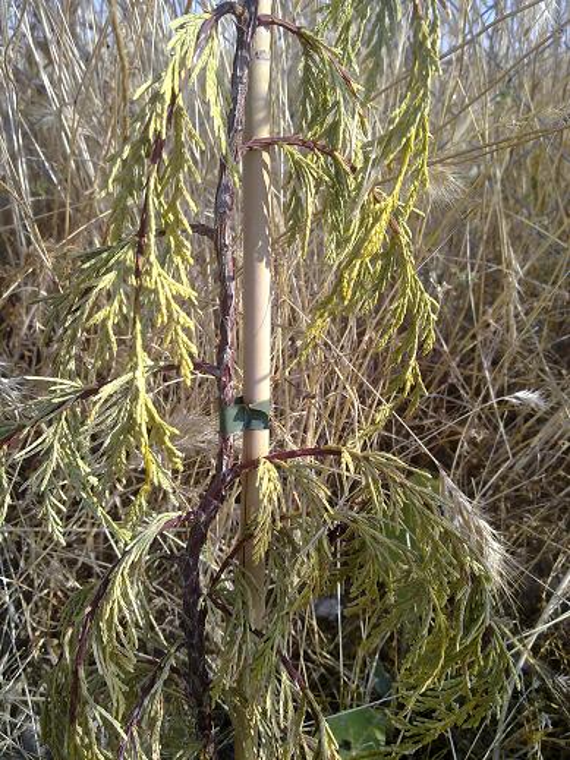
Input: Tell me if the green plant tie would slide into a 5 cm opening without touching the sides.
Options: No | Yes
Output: Yes
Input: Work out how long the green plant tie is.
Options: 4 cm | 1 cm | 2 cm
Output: 4 cm
